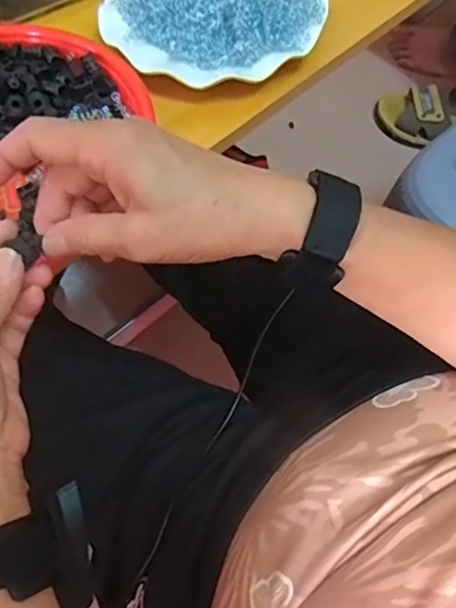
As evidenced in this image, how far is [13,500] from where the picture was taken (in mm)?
276

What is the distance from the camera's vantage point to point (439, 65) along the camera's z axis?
118.7 cm

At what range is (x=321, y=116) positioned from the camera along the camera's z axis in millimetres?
1117

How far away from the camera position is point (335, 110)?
3.683 feet

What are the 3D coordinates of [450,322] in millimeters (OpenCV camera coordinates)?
(118, 10, 301)

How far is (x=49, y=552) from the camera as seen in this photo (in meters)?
0.29

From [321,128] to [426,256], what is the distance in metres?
0.88

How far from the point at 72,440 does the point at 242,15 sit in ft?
1.20

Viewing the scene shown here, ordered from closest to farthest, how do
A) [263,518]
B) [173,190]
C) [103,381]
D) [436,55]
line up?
[173,190]
[263,518]
[103,381]
[436,55]

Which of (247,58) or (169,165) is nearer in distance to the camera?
(169,165)

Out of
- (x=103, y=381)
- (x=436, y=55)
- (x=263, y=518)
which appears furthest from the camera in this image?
(x=436, y=55)

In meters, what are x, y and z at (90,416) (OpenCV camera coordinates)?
(-0.105, 0.087, 0.435)

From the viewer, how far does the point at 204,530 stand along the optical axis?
1.251 ft

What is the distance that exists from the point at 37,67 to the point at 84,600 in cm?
38.4

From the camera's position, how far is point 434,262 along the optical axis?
285 mm

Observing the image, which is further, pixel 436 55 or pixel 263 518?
pixel 436 55

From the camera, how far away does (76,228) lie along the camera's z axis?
294 millimetres

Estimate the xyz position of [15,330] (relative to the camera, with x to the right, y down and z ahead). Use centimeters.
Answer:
(-12.4, 1.5, 33.3)

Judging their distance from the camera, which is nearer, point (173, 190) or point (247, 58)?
point (173, 190)

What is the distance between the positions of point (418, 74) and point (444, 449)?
1094 millimetres

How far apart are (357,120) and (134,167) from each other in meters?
0.95

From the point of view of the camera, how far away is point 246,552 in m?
0.32

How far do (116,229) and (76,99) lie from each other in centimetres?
22.6
